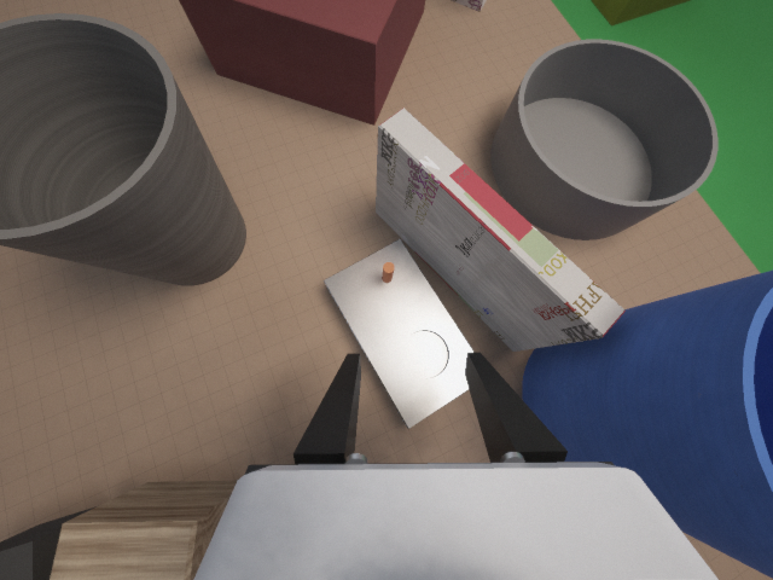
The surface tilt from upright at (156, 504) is 0°.
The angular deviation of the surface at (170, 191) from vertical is 8°.
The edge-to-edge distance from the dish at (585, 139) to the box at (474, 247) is 5.6 centimetres.
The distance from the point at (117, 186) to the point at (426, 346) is 18.7 centimetres.
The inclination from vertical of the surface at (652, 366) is 0°.
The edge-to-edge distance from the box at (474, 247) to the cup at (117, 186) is 7.1 centimetres.
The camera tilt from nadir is 15°.
